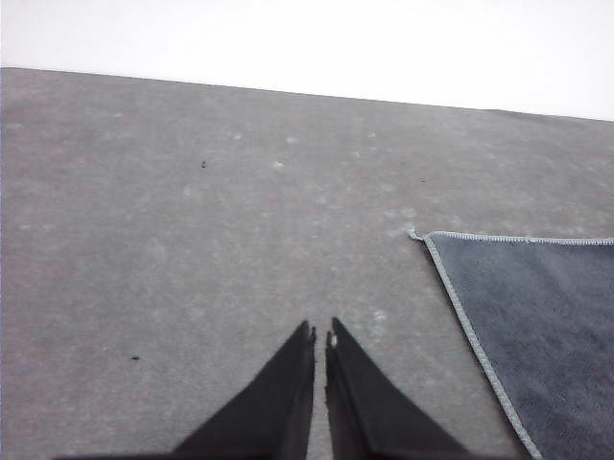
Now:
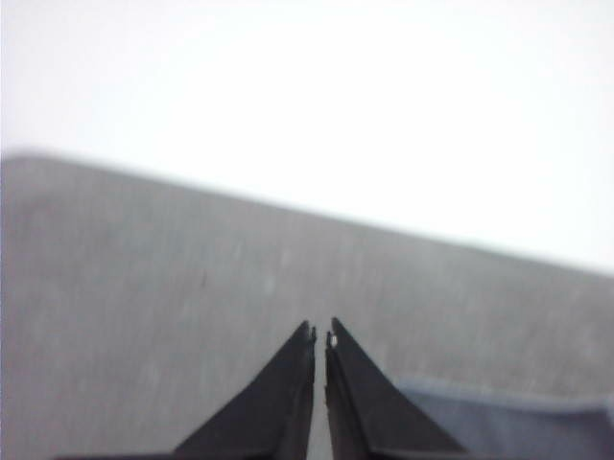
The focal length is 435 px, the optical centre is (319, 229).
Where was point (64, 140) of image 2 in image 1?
[31, 47]
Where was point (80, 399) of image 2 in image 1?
[81, 285]
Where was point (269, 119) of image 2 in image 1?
out of view
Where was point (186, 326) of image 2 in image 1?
[191, 209]
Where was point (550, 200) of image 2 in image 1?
[582, 41]
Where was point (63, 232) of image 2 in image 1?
[43, 135]
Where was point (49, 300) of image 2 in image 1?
[35, 198]
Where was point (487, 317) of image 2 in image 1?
[522, 172]
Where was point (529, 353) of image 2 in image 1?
[572, 199]
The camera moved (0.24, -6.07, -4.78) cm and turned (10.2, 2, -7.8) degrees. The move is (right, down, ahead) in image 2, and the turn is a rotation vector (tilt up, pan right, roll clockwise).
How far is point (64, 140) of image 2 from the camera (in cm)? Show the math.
Match in image 1: (31, 47)
Lens distortion: small
Corrected for the turn = (31, 47) rotated by (-10.2, -2, 7.8) degrees = (49, 93)
Shift in y = 93 - 140 = -47 px
Pixels from centre = 93 - 229 = -136 px
Depth = (focal length * move down - pixels from centre * move ahead) / shift = (435 * (-6.07) - (-136) * (-4.78)) / (-47) = (-2640.45 - 650.08) / (-47) = -3290.53 / (-47) = 70.0 cm
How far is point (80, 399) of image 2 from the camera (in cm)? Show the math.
Match in image 1: (81, 285)
Lens distortion: small
Corrected for the turn = (81, 285) rotated by (-10.2, -2, 7.8) degrees = (41, 332)
Shift in y = 332 - 399 = -67 px
Pixels from centre = 332 - 229 = 103 px
Depth = (focal length * move down - pixels from centre * move ahead) / shift = (435 * (-6.07) - 103 * (-4.78)) / (-67) = (-2640.45 - (-492.34)) / (-67) = -2148.11 / (-67) = 32.1 cm
